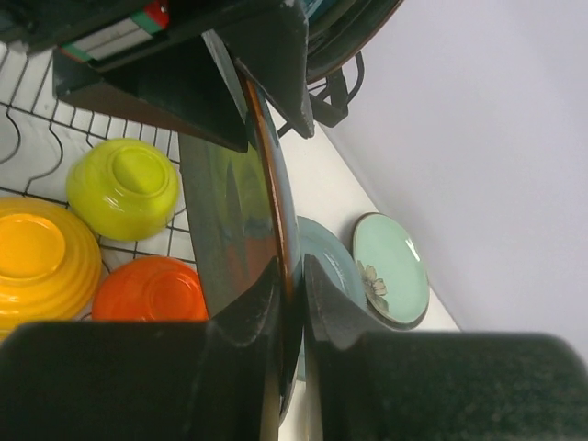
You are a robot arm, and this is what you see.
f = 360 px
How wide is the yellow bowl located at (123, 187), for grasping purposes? Roughly 10.1 centimeters.
